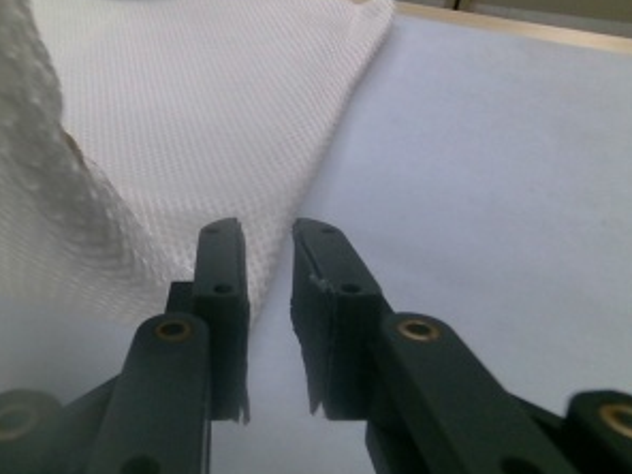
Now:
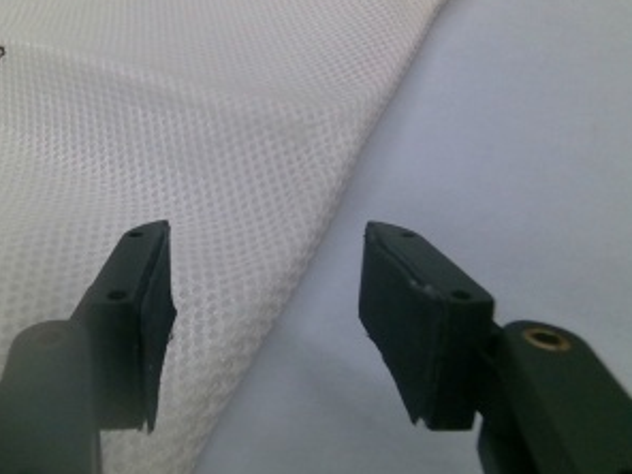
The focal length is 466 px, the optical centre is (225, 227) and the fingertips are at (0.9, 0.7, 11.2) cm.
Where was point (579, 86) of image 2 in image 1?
[475, 150]
